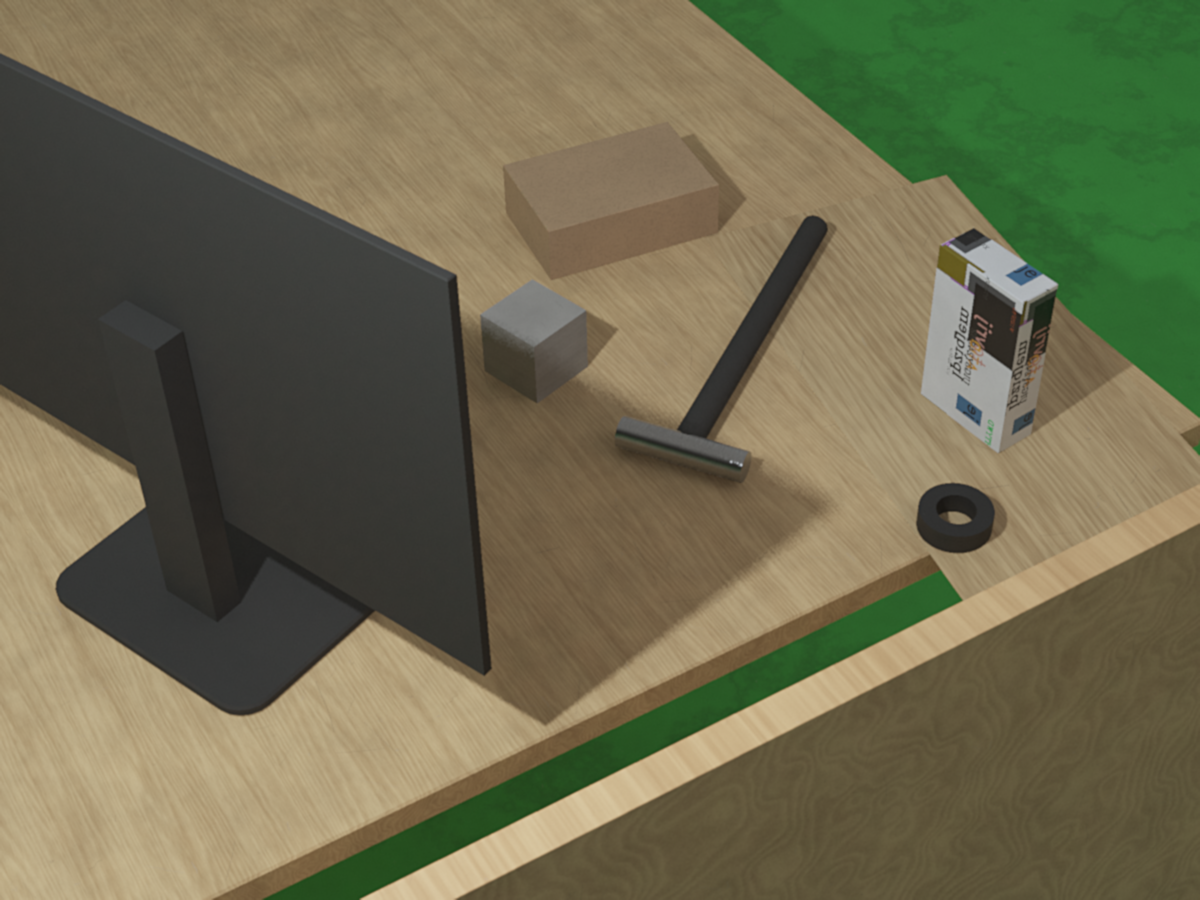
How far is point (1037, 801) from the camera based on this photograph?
3.439ft

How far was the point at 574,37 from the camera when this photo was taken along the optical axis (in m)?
2.08

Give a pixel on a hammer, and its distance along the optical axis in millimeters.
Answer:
(726, 375), 1649 millimeters

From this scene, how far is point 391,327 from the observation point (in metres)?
1.15

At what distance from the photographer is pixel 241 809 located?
1367mm

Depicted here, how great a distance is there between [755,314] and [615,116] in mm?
367

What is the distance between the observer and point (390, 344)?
1.16 m

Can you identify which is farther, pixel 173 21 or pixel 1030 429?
pixel 173 21

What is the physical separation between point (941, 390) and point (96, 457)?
2.312ft

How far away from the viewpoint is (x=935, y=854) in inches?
40.21

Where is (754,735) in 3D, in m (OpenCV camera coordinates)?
(0.068, 0.126, 0.865)

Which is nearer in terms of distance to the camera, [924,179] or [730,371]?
[730,371]

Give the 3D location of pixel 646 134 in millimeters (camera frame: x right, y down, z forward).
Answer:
(44, -298, 1852)

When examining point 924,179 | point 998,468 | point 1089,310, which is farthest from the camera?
point 924,179

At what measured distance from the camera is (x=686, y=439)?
159.1 centimetres

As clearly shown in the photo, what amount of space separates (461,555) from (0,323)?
1.517 ft

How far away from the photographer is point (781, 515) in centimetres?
156.4

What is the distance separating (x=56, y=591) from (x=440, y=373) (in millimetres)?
511
